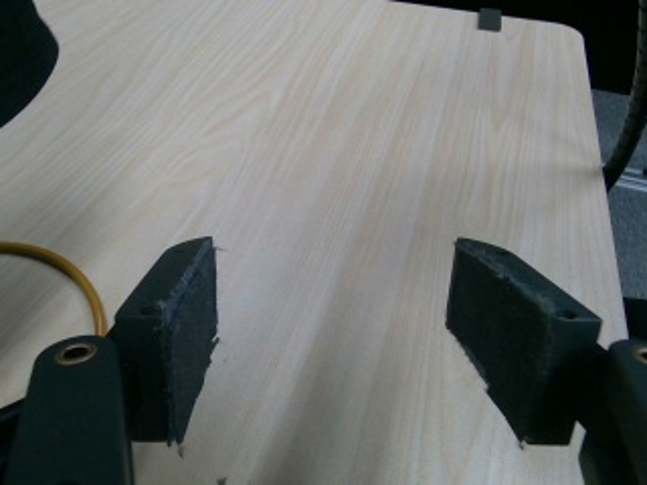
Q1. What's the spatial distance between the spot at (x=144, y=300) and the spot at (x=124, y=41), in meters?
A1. approx. 0.396 meters

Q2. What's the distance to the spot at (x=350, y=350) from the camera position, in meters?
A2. approx. 0.197 meters

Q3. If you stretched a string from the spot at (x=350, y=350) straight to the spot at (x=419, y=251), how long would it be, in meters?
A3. approx. 0.071 meters

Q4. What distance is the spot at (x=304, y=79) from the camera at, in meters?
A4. approx. 0.351 meters

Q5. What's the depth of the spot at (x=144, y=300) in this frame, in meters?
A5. approx. 0.073 meters

